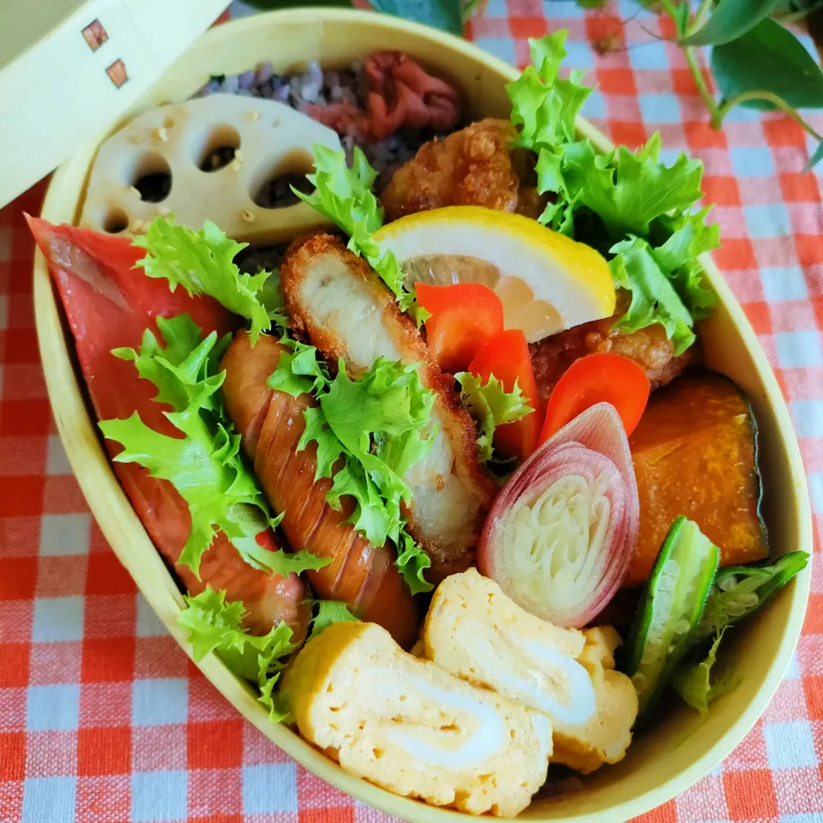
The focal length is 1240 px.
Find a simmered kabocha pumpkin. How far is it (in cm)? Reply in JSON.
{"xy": [698, 470], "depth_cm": 25.1}
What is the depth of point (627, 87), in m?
0.327
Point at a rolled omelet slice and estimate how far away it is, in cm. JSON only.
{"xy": [416, 724], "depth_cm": 22.8}
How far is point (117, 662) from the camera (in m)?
0.262
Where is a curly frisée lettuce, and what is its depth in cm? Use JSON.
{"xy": [616, 200], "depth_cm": 25.9}
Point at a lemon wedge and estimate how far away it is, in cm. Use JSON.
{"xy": [505, 264], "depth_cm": 25.0}
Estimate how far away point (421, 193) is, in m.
0.266
